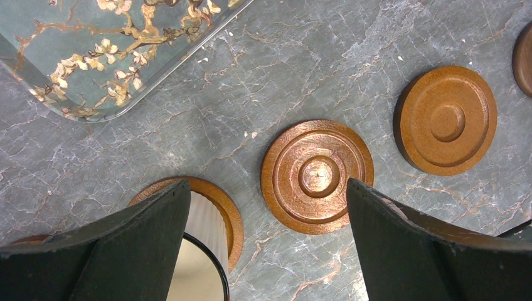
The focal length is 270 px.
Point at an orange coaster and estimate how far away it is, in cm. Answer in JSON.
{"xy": [202, 186], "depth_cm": 23.8}
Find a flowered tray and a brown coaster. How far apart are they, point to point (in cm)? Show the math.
Flowered tray: at (91, 50), depth ≈ 22.0 cm
Brown coaster: at (318, 155), depth ≈ 25.4 cm
Difference across the image ≈ 21.0 cm
Depth difference = 25.4 - 22.0 = 3.4 cm
Total distance = √(difference across the image² + depth difference²) = √(21.0² + 3.4²) = 21.3 cm
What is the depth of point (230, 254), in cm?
24.6
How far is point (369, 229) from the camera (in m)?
0.11
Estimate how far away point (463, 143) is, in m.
0.28
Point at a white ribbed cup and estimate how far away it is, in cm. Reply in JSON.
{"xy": [198, 285], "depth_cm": 22.0}
